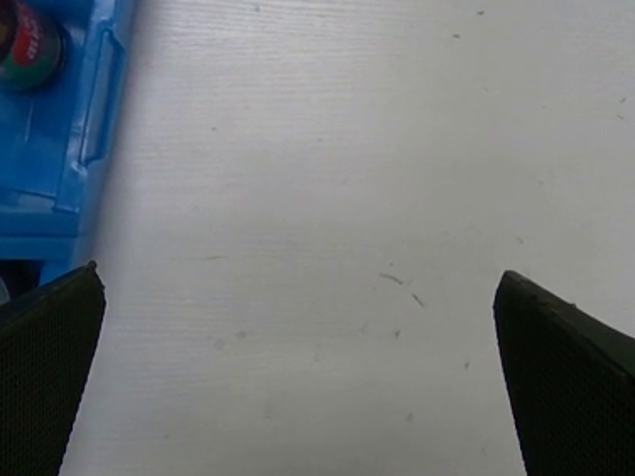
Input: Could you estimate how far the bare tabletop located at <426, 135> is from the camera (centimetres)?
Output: 42.5
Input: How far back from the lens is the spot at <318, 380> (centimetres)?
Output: 43.5
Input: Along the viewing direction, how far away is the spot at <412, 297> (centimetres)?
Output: 43.4
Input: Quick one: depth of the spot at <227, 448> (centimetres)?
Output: 43.5
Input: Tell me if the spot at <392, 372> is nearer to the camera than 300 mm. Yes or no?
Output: No.
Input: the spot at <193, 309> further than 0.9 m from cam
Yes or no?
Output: No.
